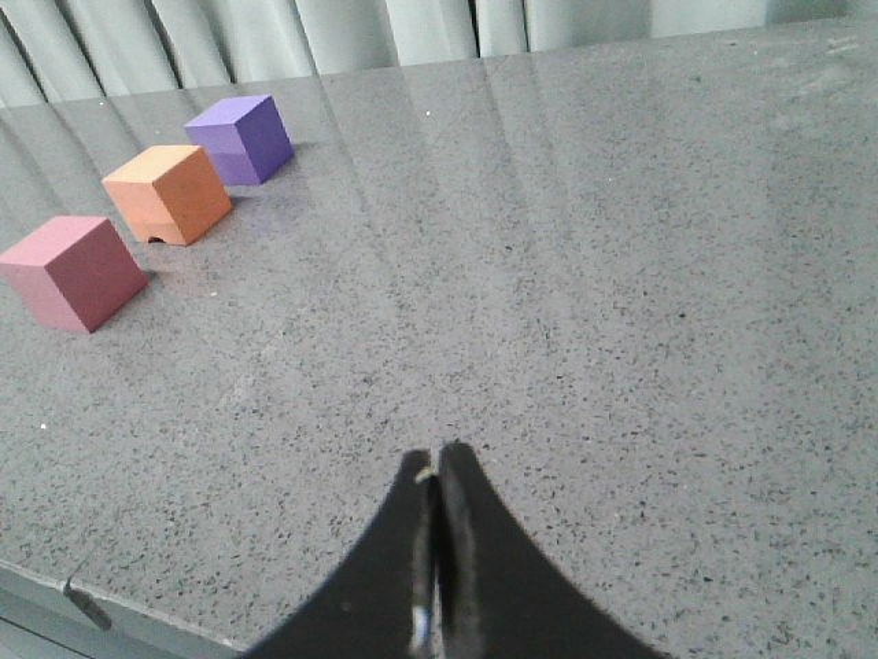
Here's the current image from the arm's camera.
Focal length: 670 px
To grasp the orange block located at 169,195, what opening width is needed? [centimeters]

Roughly 8.3 cm.

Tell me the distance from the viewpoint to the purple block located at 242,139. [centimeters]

It's roughly 58.2 cm from the lens.

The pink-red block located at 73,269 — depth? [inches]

It's roughly 17.9 in from the lens.

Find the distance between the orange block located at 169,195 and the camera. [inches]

Roughly 20.6 in.

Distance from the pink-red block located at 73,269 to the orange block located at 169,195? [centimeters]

About 9.9 cm, straight-line.

